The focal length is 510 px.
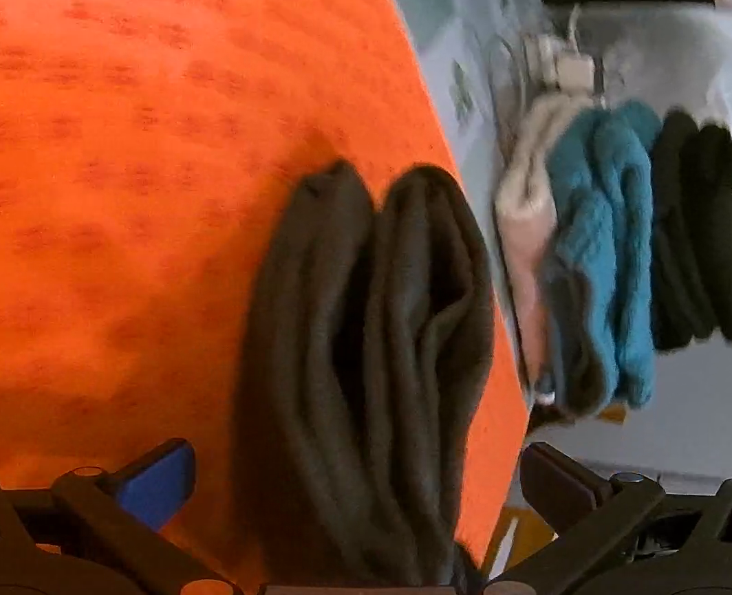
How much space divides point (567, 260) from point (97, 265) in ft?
1.23

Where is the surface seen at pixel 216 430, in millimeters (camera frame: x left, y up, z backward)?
(58, -51, -189)

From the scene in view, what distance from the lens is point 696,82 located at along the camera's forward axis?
591 mm

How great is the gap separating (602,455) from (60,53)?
1417mm

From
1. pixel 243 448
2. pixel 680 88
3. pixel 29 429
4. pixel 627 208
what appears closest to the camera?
pixel 29 429

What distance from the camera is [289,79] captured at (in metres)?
0.21

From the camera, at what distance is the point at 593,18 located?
2.314 feet

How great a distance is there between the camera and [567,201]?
0.44 meters

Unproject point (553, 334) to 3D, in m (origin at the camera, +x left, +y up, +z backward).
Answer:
(-0.197, -0.038, -0.515)

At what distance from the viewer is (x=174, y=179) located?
0.17 m

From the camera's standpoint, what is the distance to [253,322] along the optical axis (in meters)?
0.20

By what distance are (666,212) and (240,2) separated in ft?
1.36

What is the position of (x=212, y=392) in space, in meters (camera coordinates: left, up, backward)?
(0.058, -0.036, -0.187)

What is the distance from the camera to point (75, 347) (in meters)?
0.14

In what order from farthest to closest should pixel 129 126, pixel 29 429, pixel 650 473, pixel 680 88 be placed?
1. pixel 650 473
2. pixel 680 88
3. pixel 129 126
4. pixel 29 429

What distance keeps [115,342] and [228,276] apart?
55 millimetres

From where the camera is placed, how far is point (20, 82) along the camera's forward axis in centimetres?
11.1

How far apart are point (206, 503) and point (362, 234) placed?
0.399 feet

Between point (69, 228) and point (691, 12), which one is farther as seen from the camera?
point (691, 12)

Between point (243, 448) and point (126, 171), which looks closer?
point (126, 171)

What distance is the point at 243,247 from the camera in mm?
197

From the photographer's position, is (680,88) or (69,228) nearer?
(69,228)

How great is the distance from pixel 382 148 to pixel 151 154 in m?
0.16
